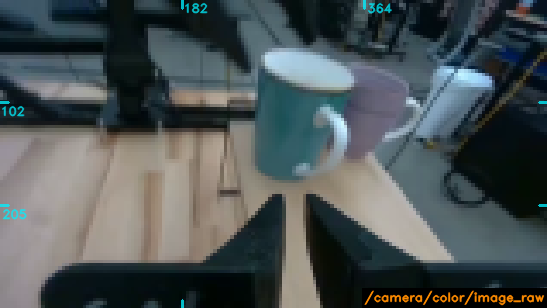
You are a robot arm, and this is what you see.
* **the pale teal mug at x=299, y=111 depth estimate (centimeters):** 25.2
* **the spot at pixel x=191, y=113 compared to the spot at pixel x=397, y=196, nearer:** spot at pixel x=397, y=196
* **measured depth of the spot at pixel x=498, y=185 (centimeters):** 189.9
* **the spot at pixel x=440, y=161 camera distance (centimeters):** 224.5
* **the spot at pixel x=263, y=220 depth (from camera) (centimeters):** 8.0
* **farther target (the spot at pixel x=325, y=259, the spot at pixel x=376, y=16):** spot at pixel x=376, y=16
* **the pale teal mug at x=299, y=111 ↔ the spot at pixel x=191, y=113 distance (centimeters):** 43.2
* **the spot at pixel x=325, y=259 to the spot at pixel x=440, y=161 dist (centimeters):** 255.3
